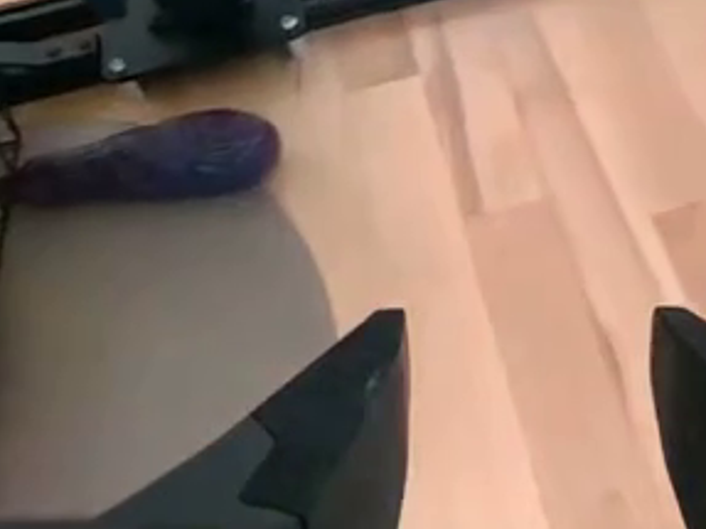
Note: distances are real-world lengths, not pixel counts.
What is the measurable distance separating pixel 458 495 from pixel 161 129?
251mm

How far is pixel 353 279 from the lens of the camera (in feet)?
1.366

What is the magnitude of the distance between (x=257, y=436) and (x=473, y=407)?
12.27 inches

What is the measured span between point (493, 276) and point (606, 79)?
0.142 metres

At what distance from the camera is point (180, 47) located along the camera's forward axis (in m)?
0.488

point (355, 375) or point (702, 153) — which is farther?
point (702, 153)

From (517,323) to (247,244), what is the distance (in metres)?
0.152

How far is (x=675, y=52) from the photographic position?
0.440 m

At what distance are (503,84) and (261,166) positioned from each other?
147mm

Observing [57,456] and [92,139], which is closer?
[57,456]

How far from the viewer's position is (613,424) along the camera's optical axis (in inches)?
13.85

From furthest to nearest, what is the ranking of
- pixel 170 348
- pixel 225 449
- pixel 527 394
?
pixel 170 348 → pixel 527 394 → pixel 225 449

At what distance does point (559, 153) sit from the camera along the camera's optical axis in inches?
16.74

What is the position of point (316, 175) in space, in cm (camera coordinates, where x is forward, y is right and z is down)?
(45.2, -1.9, -5.0)

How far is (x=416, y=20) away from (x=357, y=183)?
0.126 meters

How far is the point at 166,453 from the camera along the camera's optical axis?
1.288ft

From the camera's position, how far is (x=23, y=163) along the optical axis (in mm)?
478

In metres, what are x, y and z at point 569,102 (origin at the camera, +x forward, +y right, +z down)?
(0.440, 0.124, -0.093)

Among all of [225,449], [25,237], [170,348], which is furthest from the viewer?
[25,237]

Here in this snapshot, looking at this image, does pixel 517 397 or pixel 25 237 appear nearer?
pixel 517 397

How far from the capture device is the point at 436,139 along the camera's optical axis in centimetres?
44.8

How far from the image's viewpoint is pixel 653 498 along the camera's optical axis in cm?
33.4

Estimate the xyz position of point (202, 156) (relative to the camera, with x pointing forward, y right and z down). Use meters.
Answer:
(0.437, -0.078, -0.058)
